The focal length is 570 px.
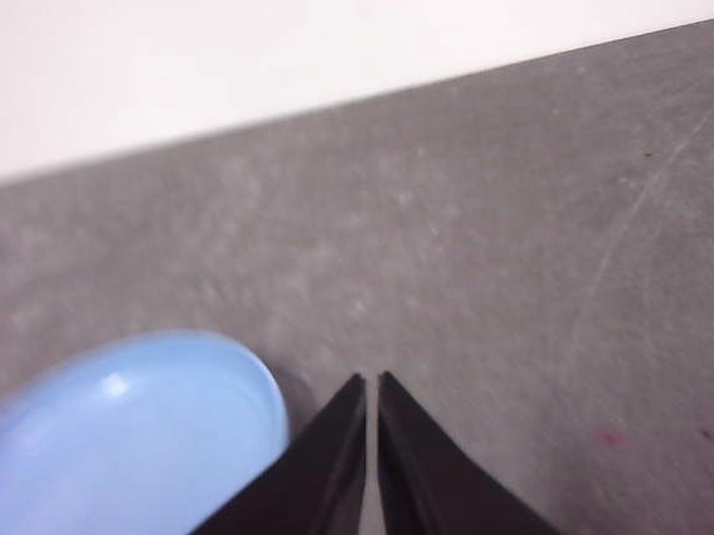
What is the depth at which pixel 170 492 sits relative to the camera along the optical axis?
0.277 metres

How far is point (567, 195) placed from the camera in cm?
40.6

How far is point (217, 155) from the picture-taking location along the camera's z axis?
25.94 inches

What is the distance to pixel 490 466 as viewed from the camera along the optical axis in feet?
0.819

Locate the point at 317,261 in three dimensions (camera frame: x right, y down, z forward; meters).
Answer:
(-0.029, -0.005, 0.418)

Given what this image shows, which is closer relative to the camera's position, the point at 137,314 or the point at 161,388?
the point at 161,388

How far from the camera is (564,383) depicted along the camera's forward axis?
0.901 feet

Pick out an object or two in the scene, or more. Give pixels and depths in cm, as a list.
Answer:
- blue plate [121,439]: 31.4 cm

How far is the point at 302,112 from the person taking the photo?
70.8 centimetres

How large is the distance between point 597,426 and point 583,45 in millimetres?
522

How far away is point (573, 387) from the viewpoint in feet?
0.892

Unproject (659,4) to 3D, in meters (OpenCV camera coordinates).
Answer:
(0.326, -0.284, 0.602)

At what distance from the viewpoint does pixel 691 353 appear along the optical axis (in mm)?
270

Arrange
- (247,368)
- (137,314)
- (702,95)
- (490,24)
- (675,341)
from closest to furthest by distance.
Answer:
(675,341) → (247,368) → (137,314) → (702,95) → (490,24)

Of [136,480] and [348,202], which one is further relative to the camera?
[348,202]

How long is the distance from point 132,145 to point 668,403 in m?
0.694

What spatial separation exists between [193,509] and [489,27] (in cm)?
57.2

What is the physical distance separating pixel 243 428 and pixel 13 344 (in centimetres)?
24.3
